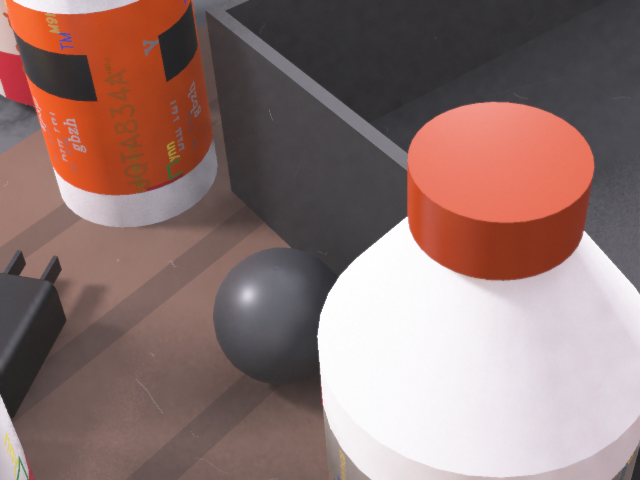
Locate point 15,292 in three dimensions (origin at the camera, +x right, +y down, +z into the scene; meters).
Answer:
(-0.092, 0.016, 0.333)

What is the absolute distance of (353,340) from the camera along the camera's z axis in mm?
200

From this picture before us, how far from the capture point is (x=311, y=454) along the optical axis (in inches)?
12.26

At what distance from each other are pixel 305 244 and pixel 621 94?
14.2 centimetres

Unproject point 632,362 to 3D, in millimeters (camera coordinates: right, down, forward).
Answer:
(55, 22, 195)

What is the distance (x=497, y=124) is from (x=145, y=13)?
0.171 metres

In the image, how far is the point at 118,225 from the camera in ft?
1.251

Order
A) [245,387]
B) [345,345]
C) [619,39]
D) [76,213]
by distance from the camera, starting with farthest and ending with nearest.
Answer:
[619,39], [76,213], [245,387], [345,345]

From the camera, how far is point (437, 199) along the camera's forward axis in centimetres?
17.4

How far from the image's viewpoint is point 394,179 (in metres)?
0.289

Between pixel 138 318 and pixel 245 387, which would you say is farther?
pixel 138 318

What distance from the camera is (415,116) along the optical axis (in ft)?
1.352

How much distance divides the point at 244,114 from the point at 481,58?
0.121 meters

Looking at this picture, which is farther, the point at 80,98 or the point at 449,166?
the point at 80,98

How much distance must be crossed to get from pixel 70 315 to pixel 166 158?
6.0 centimetres

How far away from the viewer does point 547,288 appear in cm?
18.3

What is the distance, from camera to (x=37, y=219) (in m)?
0.387
